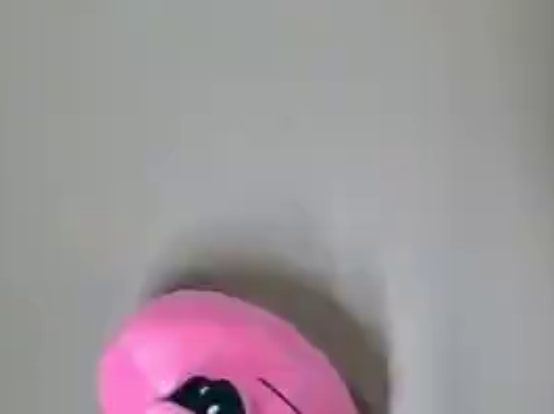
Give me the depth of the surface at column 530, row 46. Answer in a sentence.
The surface at column 530, row 46 sits 54.8 centimetres from the camera.

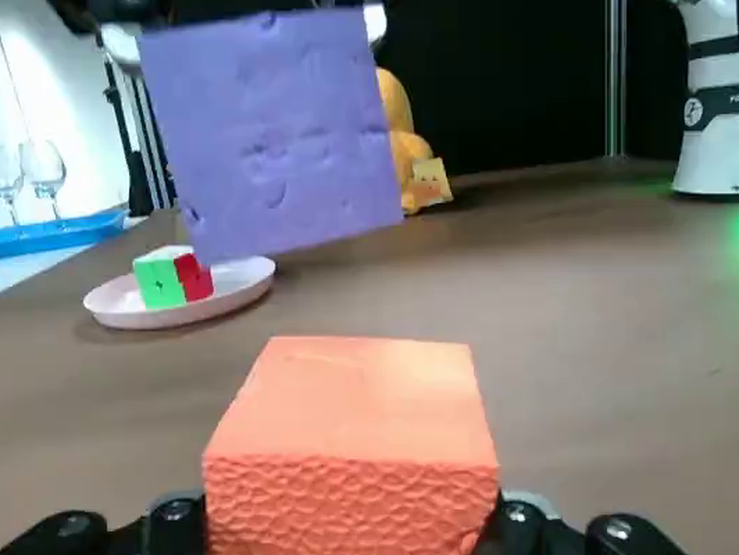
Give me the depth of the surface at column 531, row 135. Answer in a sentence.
The surface at column 531, row 135 sits 135.8 centimetres from the camera.

